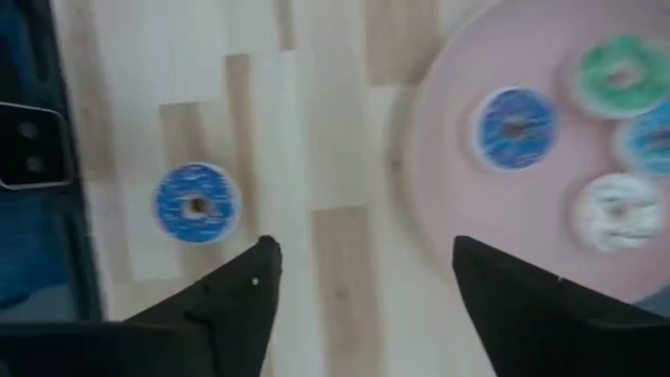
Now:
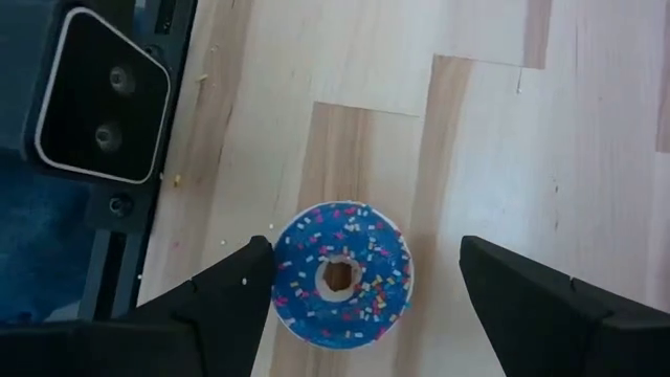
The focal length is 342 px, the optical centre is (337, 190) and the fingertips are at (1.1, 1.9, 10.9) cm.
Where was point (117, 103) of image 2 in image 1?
[31, 143]
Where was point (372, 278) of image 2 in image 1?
[210, 200]
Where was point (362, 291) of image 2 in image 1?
[207, 209]
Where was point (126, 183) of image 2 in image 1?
[57, 185]
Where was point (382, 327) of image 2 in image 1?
[222, 225]
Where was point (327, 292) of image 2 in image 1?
[190, 215]
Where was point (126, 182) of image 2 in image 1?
[57, 185]
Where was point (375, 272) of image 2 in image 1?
[210, 197]
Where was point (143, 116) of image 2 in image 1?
[51, 145]
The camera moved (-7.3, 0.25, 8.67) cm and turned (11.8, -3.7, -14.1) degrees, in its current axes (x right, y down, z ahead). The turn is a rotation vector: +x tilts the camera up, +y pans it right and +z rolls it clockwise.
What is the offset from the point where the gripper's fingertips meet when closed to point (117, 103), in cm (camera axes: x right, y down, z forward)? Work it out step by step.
In image 1: (31, 143)
Lens distortion: small
Without the rotation = (31, 143) rotated by (-11.8, 3.7, 14.1) degrees = (86, 149)
Shift in y = 149 − 103 = 46 px
Pixels from centre = 149 − 190 = -41 px
Depth = (focal length × move down − pixels from centre × move ahead) / shift = (342 × 0.25 − (-41) × 8.67) / 46 = (85.5 − (-355.47)) / 46 = 440.97 / 46 = 9.6 cm
Right of the camera = (x − centre x) × depth / focal length = (117 − 337) × 9.6 / 342 = -6.2 cm
Down from the camera = (y − centre y) × depth / focal length = (103 − 190) × 9.6 / 342 = -2.4 cm
From the fingertips = (right, down, depth) − fingertips = (-6.2, -2.4, 9.6) − (1.1, 1.9, 10.9) = (-7.3, -4.3, -1.3) cm
If I closed now, would that point be between the fingertips? no
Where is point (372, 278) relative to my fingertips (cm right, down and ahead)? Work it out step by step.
In image 1: (210, 200)
Lens distortion: small
Without the rotation = (210, 200) rotated by (-11.8, 3.7, 14.1) degrees = (225, 241)
Shift in x = 225 − 372 = -147 px
Pixels from centre = 225 − 337 = -112 px
Depth = (focal length × move right − pixels from centre × move ahead) / shift = (342 × (-7.3) − (-112) × 8.67) / (-147) = (-2496.6 − (-971.04)) / (-147) = -1525.56 / (-147) = 10.4 cm
Right of the camera = (x − centre x) × depth / focal length = (372 − 337) × 10.4 / 342 = 1.1 cm
Down from the camera = (y − centre y) × depth / focal length = (278 − 190) × 10.4 / 342 = 2.7 cm
From the fingertips = (right, down, depth) − fingertips = (1.1, 2.7, 10.4) − (1.1, 1.9, 10.9) = (0.0, 0.8, -0.5) cm
If I closed now, would that point be between the fingertips? yes
